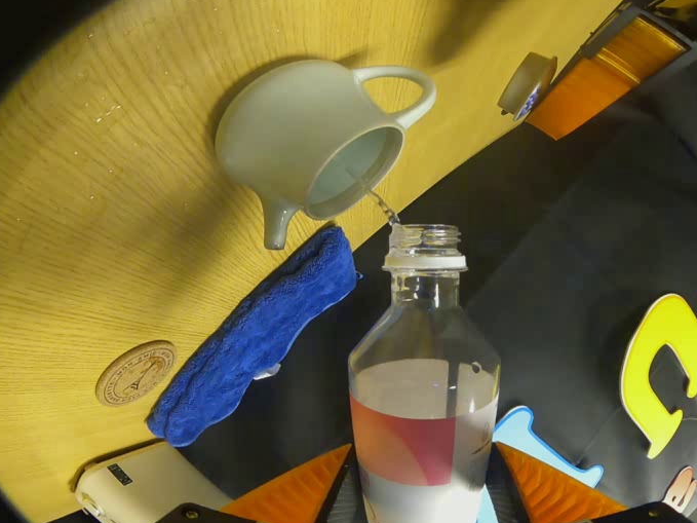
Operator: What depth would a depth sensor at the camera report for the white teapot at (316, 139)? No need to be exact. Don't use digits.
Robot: twelve centimetres
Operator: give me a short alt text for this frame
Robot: Wrist view of a gripper holding a clear bottle as water streams by a tipped pale teapot.
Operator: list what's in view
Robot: A pale teapot, a clear bottle, a folded blue cloth, a round wooden disc, a small cup, a white device, orange gripper fingers and some colorful cutout shapes.
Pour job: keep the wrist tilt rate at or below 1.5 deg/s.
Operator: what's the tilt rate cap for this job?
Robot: The tilt rate cap is 1.5 deg/s.
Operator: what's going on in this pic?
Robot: Water is running between a pale teapot and the open mouth of a clear bottle held by an orange gripper, beside a wooden table with a blue cloth on it.
